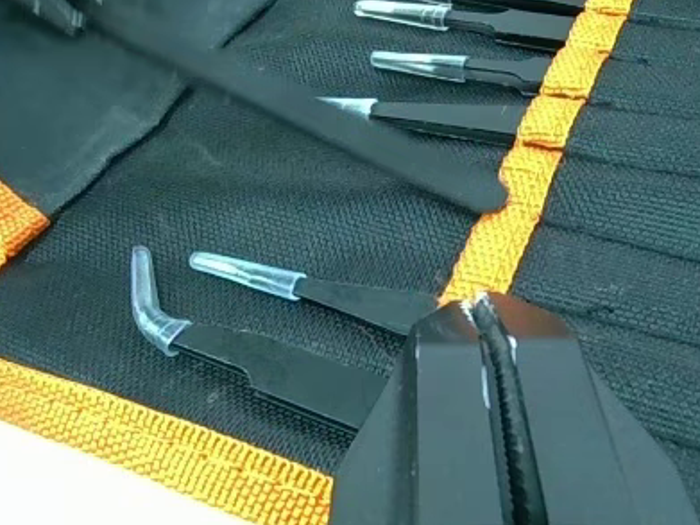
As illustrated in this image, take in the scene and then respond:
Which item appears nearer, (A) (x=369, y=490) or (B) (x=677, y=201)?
(A) (x=369, y=490)

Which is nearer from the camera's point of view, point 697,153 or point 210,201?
point 697,153

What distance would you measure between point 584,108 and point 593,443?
79 millimetres

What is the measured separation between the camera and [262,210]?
13.3 cm

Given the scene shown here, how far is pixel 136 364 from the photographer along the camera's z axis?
0.117 m

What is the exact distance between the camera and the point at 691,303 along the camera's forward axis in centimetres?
9.9

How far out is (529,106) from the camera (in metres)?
0.131

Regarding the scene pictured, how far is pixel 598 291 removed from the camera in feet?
0.341

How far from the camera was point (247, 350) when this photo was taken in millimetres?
112

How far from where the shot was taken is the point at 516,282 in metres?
0.109

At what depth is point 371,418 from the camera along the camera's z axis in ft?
0.248

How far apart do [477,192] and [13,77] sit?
0.334 feet

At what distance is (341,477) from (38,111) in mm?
119

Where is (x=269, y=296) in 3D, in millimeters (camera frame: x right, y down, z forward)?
(-14, 6, 121)

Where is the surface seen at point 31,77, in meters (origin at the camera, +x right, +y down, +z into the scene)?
(-0.068, -0.039, 0.155)

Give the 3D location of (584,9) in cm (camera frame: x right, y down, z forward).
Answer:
(5.1, -5.5, 14.9)

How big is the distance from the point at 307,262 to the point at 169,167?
42 millimetres

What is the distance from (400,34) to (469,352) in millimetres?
103

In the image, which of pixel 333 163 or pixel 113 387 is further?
pixel 333 163

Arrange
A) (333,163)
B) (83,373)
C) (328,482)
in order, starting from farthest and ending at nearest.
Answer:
(333,163) → (83,373) → (328,482)

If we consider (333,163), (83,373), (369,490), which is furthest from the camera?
(333,163)

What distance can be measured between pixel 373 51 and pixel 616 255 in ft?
0.260

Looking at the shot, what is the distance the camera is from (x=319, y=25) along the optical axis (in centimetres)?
17.1
